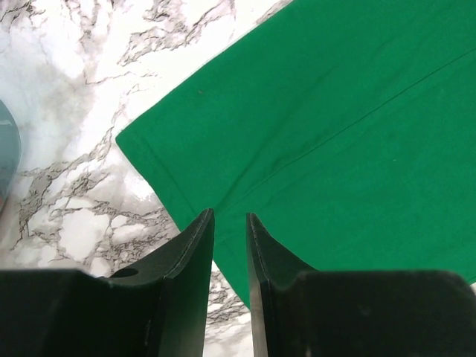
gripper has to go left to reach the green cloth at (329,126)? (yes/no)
no
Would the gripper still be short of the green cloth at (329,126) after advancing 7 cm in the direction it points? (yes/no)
yes
